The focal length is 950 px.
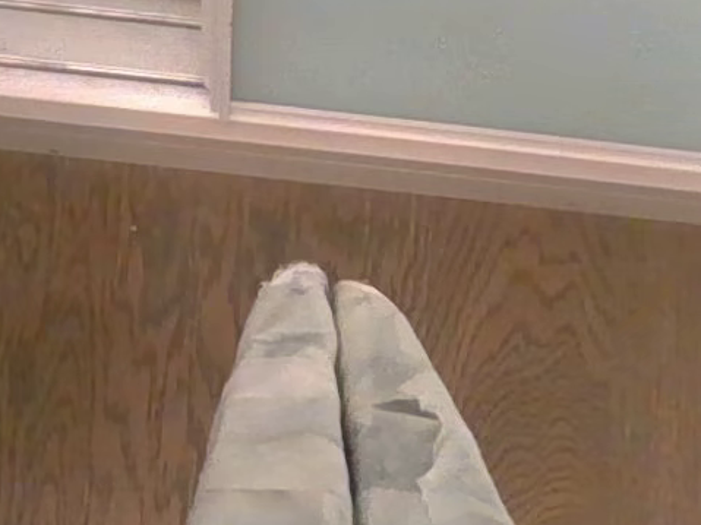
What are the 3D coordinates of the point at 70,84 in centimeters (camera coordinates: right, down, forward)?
(-18.7, -11.8, 61.8)

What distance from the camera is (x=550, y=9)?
49.0 centimetres

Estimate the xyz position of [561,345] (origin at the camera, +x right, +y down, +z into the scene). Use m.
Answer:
(0.150, 0.062, 0.699)

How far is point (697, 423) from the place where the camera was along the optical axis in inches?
27.75

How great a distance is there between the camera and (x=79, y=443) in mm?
623

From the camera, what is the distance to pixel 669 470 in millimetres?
692

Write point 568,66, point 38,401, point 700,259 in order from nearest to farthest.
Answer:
point 568,66, point 38,401, point 700,259

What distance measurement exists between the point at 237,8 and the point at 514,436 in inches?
14.11

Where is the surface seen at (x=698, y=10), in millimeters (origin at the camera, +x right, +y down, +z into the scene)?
(165, -120, 489)

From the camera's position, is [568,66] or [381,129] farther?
[381,129]

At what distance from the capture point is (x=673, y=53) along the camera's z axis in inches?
20.70

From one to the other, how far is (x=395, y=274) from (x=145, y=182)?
0.634ft

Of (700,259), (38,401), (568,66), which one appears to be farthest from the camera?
(700,259)

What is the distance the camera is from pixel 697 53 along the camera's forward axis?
525mm

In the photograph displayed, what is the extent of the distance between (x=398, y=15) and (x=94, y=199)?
0.921ft

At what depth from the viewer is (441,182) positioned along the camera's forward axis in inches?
27.28

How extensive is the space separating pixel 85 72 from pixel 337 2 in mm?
215

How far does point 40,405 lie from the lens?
625 millimetres

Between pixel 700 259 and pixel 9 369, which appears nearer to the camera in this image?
pixel 9 369

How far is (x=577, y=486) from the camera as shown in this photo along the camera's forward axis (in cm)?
67.7

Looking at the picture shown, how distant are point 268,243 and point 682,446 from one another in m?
0.33

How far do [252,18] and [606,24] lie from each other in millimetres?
179
